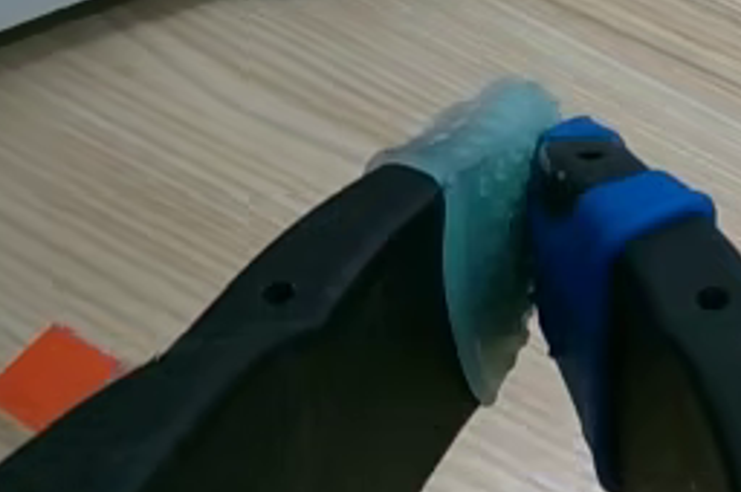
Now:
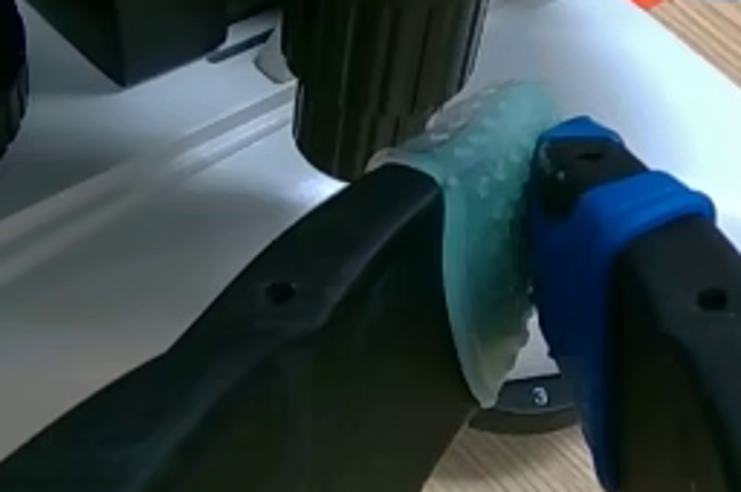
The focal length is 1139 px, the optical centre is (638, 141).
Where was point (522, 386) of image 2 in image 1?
out of view
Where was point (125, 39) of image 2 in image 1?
out of view
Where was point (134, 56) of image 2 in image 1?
out of view
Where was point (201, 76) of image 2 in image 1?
out of view
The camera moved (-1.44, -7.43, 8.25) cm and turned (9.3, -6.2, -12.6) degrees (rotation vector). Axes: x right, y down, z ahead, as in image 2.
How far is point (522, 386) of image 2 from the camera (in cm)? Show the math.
Match in image 1: out of view, so can't triangulate
Estimated depth ≈ 22.6 cm
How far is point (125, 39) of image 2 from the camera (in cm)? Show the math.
Match in image 1: out of view, so can't triangulate
Estimated depth ≈ 17.9 cm
